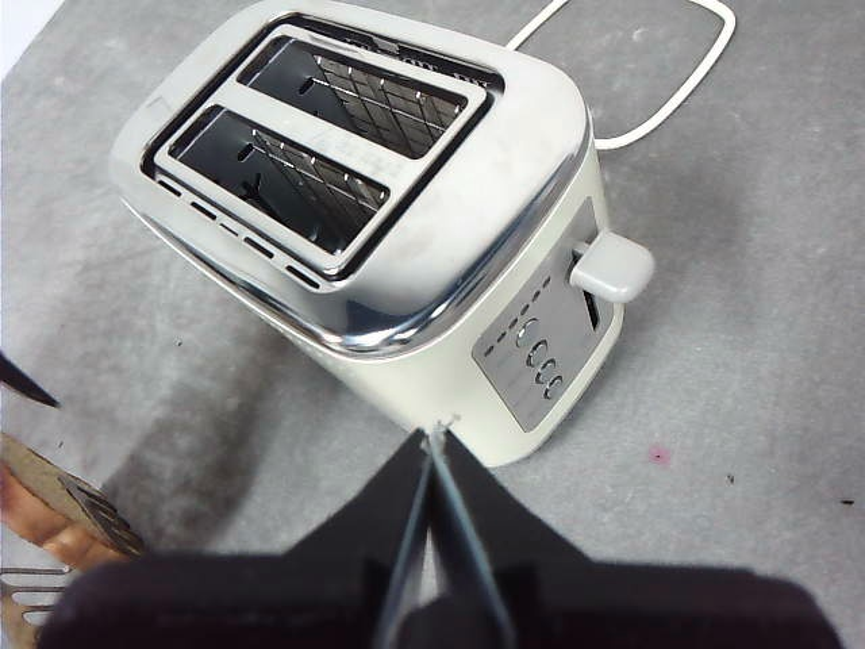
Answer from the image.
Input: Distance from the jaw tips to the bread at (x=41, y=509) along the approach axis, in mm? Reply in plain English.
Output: In the pointing direction, the distance still to close between the jaws and the bread at (x=41, y=509) is 138 mm.
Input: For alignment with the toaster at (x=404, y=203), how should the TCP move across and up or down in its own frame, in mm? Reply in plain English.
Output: In the gripper's frame, pointing the fingers straight at the toaster at (x=404, y=203) calls for a shift of 15 mm to the left and 29 mm up.
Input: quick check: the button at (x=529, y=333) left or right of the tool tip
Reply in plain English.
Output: The button at (x=529, y=333) lies to the gripper's right.
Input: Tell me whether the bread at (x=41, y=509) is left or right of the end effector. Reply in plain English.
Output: Measured against the claw, the bread at (x=41, y=509) lies left.
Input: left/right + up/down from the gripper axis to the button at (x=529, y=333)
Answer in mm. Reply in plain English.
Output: To center the button at (x=529, y=333) on the tool axis, the gripper moves 38 mm to the right and 27 mm down.
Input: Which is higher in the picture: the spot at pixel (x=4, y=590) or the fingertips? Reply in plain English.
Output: The fingertips are higher in the picture.
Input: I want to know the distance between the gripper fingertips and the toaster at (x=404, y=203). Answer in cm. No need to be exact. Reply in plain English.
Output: From the fingertips, the distance to the toaster at (x=404, y=203) comes to 13 cm.
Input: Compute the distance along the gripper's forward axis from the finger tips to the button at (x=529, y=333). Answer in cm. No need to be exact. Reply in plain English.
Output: The approach depth from the fingertips to the button at (x=529, y=333) is about 13 cm.
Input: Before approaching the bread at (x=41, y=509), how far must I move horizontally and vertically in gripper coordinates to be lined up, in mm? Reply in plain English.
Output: The alignment correction needed for the bread at (x=41, y=509) in the tool frame is 202 mm to the left and 126 mm down.
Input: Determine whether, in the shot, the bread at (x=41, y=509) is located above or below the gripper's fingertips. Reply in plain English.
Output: The bread at (x=41, y=509) appears below the gripper's fingertips in the shot.
